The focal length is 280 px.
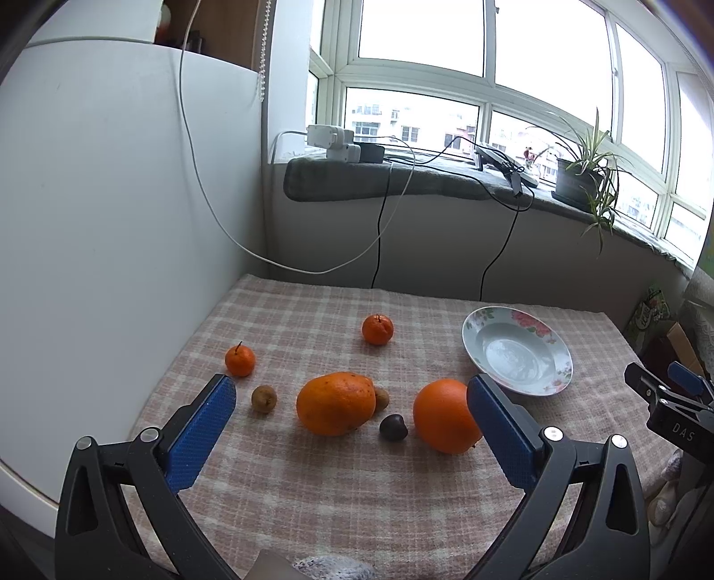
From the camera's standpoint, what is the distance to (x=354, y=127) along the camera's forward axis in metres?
1.122

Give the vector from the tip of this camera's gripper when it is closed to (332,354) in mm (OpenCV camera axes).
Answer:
(-25, 39, 216)

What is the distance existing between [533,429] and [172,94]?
0.412 m

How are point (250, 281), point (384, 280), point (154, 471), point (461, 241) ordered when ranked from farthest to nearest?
1. point (384, 280)
2. point (461, 241)
3. point (250, 281)
4. point (154, 471)

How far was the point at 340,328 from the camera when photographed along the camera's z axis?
15.22 inches

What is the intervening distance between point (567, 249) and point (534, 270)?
4.39 inches

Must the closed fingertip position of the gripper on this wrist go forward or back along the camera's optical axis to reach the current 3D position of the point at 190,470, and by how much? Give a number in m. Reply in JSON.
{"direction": "back", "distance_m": 0.068}

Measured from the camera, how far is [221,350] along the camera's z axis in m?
0.329

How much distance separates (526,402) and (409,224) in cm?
38.9

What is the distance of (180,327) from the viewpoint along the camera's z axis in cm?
32.0

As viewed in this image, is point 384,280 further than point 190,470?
Yes

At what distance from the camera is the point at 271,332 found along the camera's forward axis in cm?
37.1

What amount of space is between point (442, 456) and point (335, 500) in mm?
111

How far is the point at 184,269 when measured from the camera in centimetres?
31.6

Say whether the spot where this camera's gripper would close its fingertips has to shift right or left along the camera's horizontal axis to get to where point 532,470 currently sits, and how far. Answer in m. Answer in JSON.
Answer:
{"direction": "right", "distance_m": 0.052}

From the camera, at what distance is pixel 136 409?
0.728ft

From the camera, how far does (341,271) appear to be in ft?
1.962

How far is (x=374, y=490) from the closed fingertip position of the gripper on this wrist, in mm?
152

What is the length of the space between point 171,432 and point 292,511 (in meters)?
0.176

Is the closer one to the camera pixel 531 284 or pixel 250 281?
pixel 250 281

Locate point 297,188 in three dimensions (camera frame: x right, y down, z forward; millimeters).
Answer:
(-110, -220, 522)

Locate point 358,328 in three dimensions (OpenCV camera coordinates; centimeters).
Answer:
(0.9, 4.5, 38.8)

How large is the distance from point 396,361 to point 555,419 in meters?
0.229

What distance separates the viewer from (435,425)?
213mm

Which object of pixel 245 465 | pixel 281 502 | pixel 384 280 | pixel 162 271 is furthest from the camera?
pixel 384 280

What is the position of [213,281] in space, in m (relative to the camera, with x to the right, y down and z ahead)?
(-0.221, -0.025, 0.399)

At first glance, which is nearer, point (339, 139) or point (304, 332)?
point (304, 332)
